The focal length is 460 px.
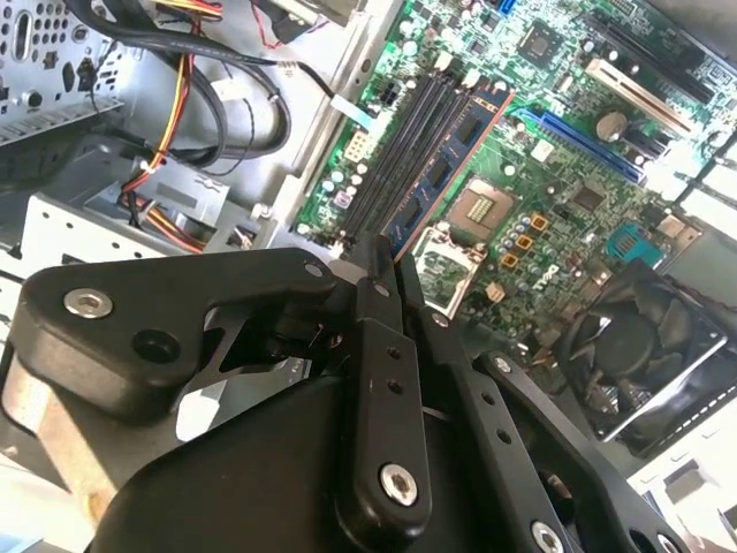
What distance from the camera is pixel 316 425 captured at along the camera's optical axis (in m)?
0.075

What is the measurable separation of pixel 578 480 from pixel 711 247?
28.9cm

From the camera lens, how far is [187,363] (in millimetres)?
69

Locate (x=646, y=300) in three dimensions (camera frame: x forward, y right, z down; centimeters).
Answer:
(28.9, 17.8, 1.6)

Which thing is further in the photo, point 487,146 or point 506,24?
point 487,146

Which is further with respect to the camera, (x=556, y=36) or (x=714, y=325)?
(x=556, y=36)

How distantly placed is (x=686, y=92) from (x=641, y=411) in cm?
21.1

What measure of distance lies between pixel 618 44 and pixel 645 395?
0.714ft

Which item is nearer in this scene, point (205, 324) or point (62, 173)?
point (205, 324)

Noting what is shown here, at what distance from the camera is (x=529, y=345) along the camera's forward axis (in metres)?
0.400

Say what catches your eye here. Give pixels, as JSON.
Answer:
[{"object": "ram", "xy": [448, 173]}]

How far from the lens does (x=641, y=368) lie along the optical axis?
0.271m

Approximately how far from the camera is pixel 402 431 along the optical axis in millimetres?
73

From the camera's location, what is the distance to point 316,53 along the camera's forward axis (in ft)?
1.003

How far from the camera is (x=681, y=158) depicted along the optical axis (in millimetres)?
324

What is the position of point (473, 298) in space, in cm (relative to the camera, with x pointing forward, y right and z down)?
(38.5, 9.0, 2.0)

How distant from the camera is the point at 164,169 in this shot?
28.9cm

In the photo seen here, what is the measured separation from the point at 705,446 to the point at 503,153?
21.6 cm
